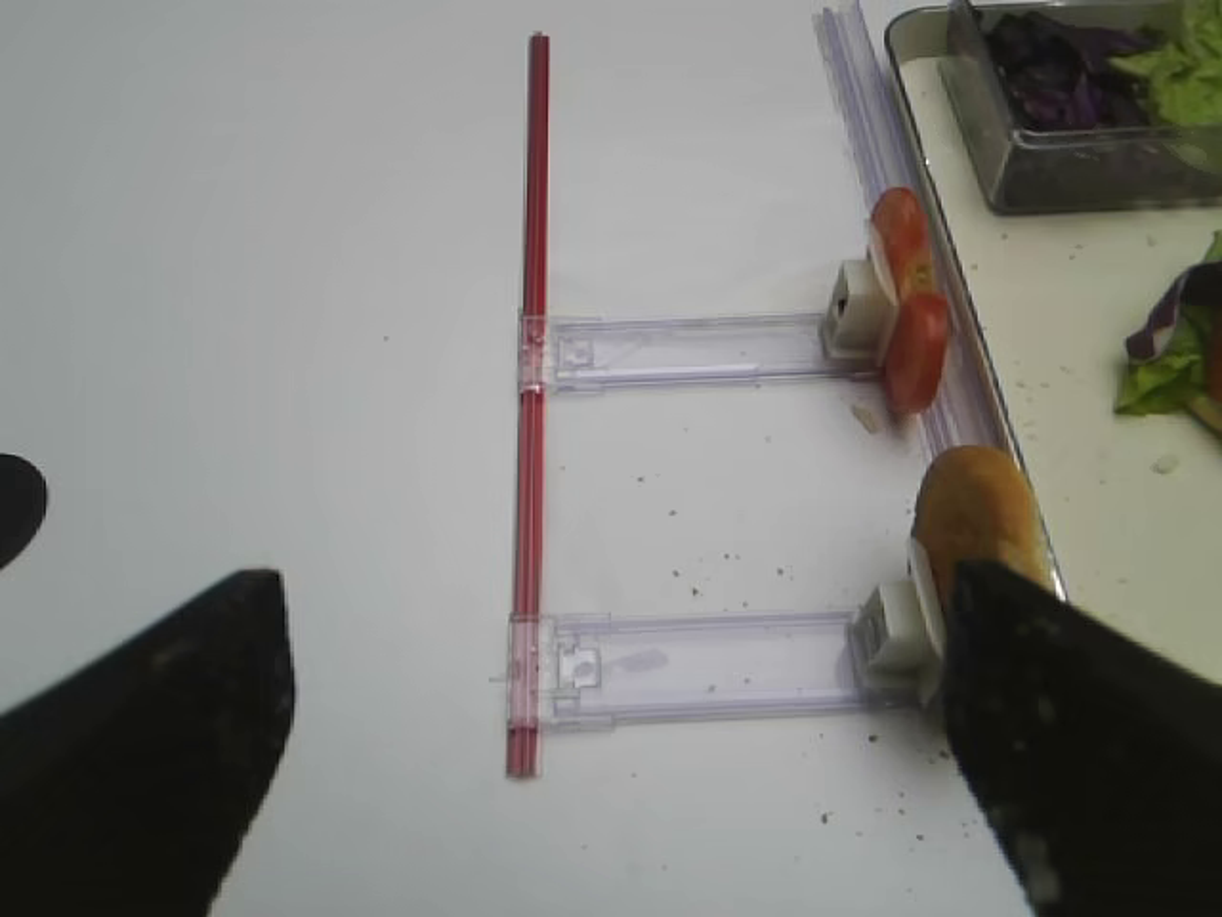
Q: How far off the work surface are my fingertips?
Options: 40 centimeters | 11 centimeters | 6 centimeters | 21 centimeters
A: 21 centimeters
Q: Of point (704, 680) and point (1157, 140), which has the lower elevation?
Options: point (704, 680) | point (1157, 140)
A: point (704, 680)
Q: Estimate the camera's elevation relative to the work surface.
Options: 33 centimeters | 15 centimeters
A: 33 centimeters
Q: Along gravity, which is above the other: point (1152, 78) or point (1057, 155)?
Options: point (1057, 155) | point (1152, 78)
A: point (1057, 155)
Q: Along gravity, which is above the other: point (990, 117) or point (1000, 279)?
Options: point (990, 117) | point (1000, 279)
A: point (990, 117)
